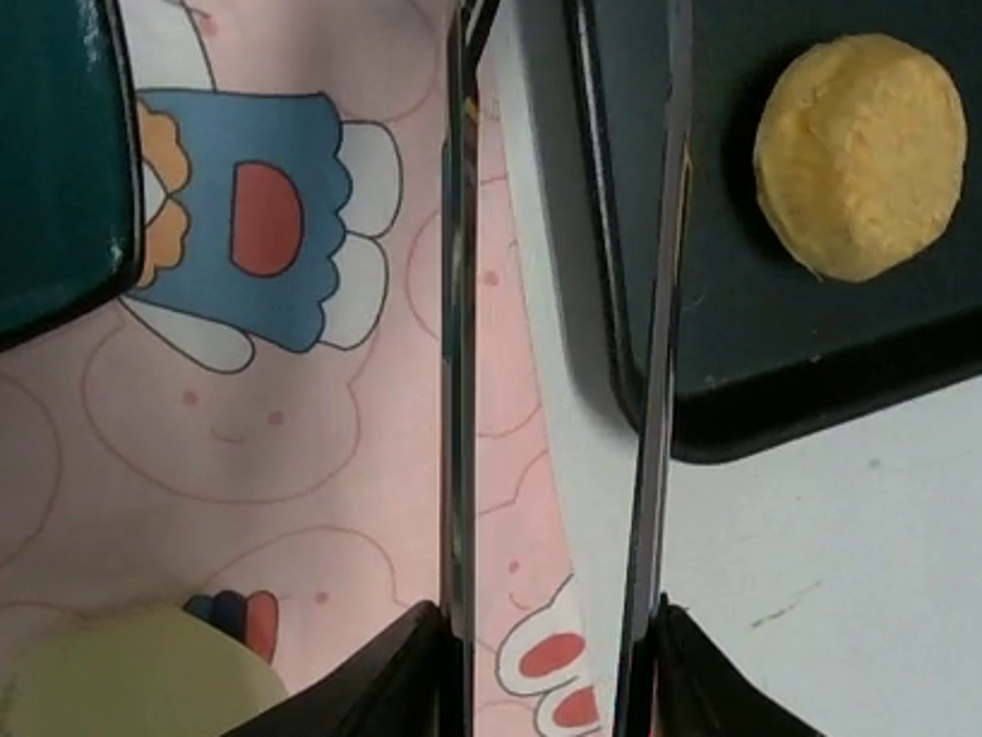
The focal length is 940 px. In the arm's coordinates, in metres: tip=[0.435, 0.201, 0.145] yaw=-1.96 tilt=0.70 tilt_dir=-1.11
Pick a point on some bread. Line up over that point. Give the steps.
Bread: at (860, 135)
Going straight down, the gripper lands at: (335, 417)
Error right in the picture ≈ 0.135 m
Error up in the picture ≈ 0.072 m
Picture right, in the arm's axes = (cos(yaw), sin(yaw)) = (cos(-1.96), sin(-1.96)) = (-0.379, -0.925)
Picture up, in the arm's axes = (-sin(yaw), cos(yaw)) = (0.925, -0.379)
Move = error right × picture right + error up × picture up = 0.135 × (-0.379, -0.925) + 0.072 × (0.925, -0.379) = (0.015, -0.152) m
Goal = tip + move = (0.435, 0.201) + (0.015, -0.152) = (0.450, 0.049) m
Distance to move = √(0.015² + (-0.152)²) = 0.153 m
Lined up already (within 0.02 m)? 0.153 ≥ 0.02, so no
